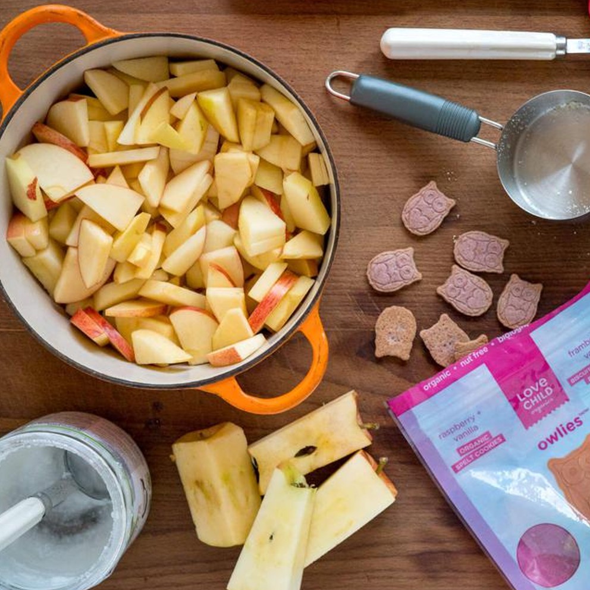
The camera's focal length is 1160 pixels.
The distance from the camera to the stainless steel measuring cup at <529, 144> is 0.685 metres.
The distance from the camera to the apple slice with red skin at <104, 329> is 0.641 metres.
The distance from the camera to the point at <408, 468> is 0.693 metres.
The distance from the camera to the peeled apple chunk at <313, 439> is 0.680 metres.
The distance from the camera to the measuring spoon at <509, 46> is 0.672 metres.
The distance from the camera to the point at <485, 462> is 0.691 metres.
